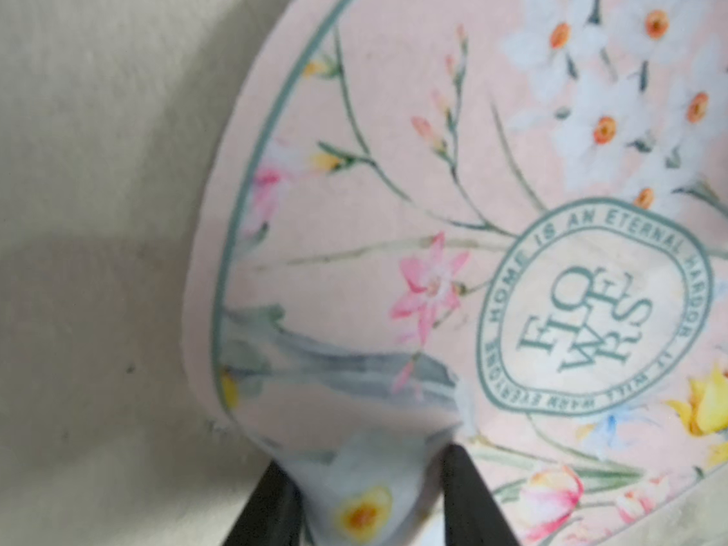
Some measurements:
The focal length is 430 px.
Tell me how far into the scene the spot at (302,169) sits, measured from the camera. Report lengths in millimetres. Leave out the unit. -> 67
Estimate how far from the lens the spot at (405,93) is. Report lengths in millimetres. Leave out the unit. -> 65
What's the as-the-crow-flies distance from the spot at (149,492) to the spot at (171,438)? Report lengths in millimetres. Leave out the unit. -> 13
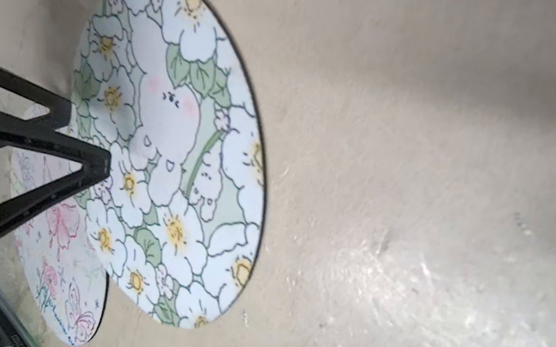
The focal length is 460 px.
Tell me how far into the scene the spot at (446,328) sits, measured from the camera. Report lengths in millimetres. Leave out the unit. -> 154
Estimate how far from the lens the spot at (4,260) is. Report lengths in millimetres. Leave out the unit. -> 459
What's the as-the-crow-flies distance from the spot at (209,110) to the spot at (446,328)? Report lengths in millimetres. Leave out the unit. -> 131
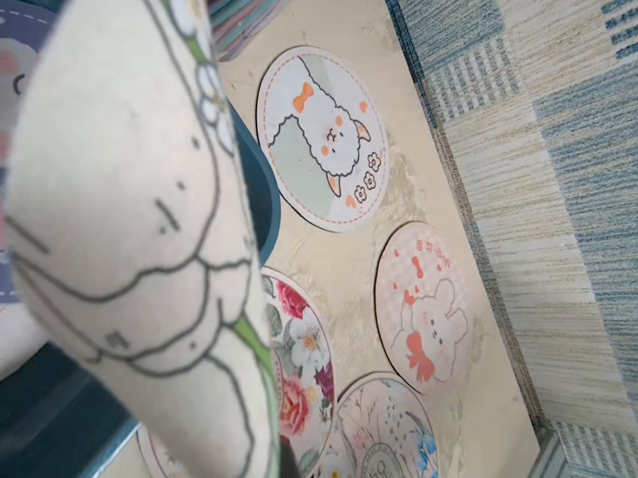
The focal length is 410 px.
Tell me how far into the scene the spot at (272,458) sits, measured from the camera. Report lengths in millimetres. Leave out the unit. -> 72
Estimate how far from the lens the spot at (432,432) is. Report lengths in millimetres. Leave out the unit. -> 447
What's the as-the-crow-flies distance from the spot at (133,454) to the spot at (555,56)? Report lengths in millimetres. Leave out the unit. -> 531
